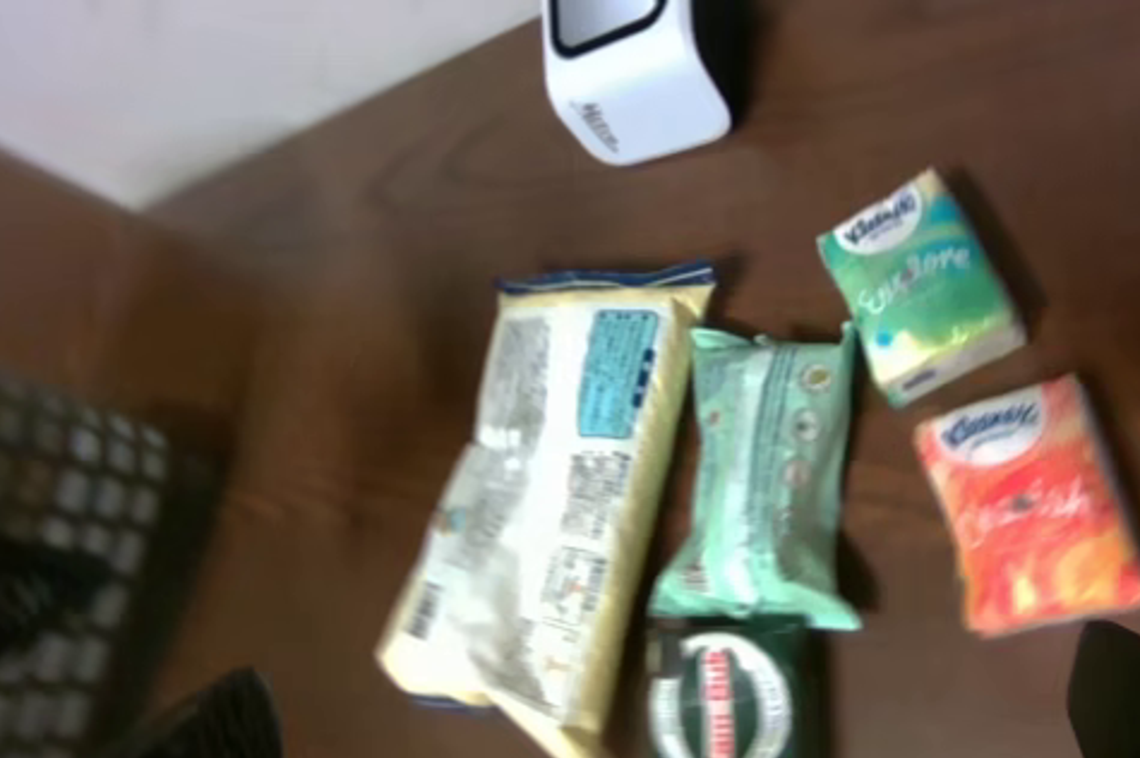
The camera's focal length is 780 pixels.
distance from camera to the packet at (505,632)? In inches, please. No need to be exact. Roughly 13 in
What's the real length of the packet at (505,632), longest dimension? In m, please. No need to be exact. Roughly 0.20 m
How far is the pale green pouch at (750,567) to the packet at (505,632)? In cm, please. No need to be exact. Roughly 11 cm
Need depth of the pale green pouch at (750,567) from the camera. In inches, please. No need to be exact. Roughly 11 in
